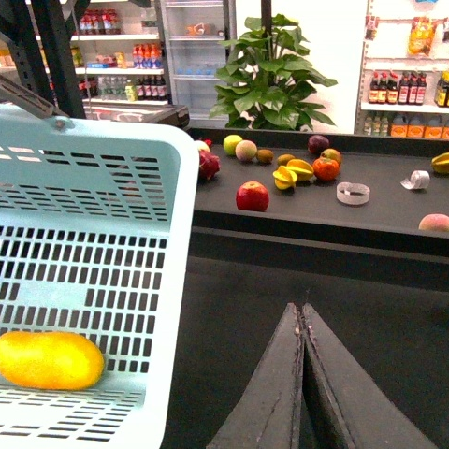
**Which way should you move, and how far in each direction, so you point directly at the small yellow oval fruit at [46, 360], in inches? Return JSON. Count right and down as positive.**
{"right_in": -10, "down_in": 10}

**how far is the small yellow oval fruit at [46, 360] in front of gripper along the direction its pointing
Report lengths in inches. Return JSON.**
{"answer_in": 8}

